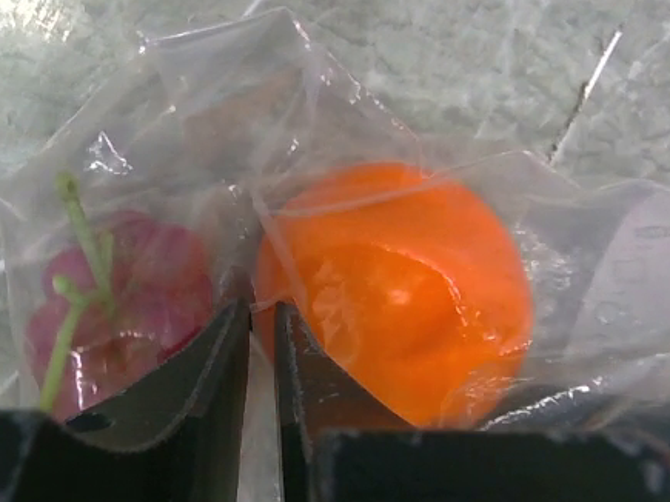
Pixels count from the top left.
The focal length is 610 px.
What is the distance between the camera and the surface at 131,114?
around 16 cm

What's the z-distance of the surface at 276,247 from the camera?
around 17 cm

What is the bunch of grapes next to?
The bunch of grapes is next to a round orange item.

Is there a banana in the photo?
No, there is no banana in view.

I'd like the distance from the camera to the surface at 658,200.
around 26 cm

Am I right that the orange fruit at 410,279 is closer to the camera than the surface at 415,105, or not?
yes

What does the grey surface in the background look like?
Mottled, with lighter and darker patches

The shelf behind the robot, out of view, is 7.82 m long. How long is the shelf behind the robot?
7.82 m

